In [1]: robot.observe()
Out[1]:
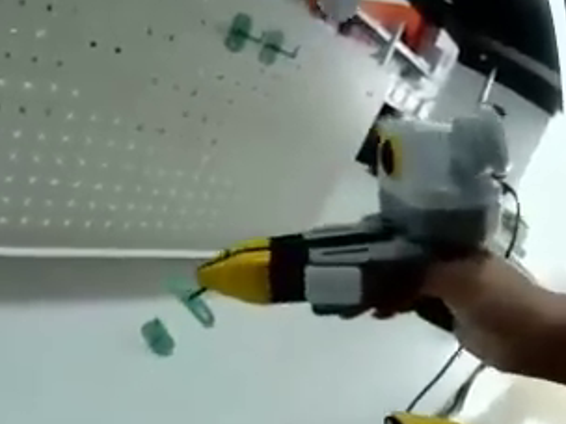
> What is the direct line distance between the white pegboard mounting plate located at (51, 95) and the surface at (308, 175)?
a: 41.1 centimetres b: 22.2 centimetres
a
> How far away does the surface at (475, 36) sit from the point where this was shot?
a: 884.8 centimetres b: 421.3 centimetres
b
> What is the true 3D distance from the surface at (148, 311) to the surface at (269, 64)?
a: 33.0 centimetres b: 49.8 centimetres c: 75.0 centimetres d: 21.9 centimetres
a
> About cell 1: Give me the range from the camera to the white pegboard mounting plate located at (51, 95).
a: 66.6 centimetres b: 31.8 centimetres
b
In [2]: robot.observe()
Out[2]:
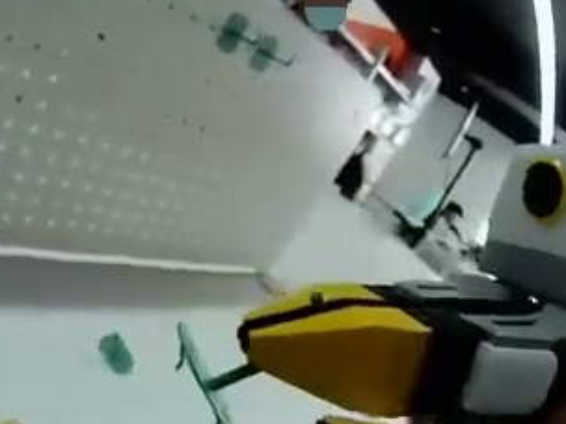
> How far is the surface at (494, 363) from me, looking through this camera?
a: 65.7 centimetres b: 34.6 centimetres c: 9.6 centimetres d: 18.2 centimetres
c
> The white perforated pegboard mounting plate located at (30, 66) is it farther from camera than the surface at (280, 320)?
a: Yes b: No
a
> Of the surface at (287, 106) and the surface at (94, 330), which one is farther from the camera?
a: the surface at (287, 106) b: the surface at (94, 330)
a
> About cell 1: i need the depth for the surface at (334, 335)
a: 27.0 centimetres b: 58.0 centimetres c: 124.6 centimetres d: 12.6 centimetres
b
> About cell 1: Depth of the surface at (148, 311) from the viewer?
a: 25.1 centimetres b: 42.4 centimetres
b
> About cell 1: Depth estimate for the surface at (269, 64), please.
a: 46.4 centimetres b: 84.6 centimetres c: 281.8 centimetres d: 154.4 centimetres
a
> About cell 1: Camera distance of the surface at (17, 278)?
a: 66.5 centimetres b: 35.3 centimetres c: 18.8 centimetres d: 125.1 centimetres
b
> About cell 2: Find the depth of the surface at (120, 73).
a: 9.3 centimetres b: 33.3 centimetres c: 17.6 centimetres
b
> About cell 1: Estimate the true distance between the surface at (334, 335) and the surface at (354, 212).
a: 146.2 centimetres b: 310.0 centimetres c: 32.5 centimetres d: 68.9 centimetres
d
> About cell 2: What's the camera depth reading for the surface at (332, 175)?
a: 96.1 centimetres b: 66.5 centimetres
b
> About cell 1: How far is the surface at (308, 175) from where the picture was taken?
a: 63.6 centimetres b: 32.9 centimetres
a
